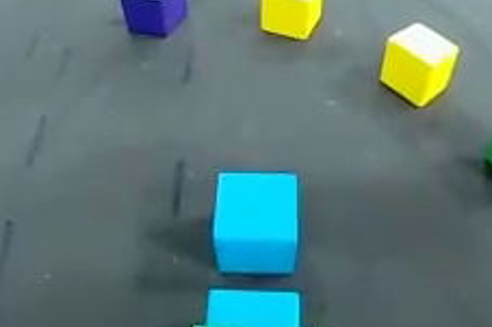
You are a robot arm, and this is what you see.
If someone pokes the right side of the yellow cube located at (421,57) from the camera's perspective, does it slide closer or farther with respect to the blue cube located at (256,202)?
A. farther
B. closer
B
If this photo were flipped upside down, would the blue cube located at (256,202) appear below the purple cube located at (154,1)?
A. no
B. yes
A
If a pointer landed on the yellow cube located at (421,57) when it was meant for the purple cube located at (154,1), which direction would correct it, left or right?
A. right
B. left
B
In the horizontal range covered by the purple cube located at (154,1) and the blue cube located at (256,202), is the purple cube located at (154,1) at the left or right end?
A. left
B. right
A
